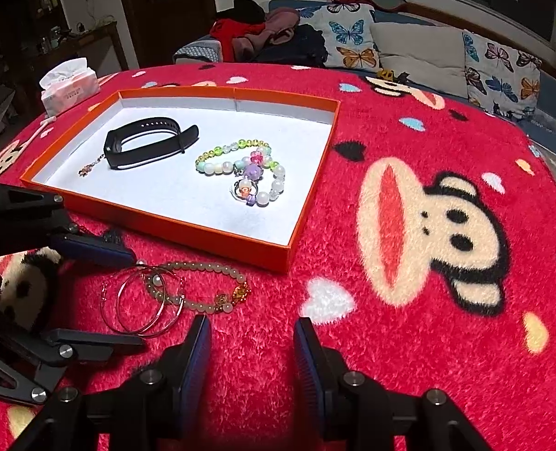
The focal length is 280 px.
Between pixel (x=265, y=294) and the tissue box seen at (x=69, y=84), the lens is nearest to pixel (x=265, y=294).
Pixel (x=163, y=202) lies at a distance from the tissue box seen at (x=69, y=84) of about 42.9cm.
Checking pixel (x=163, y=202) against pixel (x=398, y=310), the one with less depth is pixel (x=398, y=310).
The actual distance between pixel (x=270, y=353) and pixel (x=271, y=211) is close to 10.3cm.
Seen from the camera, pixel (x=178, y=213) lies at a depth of 20.9cm.
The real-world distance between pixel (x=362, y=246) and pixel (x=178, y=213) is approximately 13.8cm.
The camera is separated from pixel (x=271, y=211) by 20.8cm.
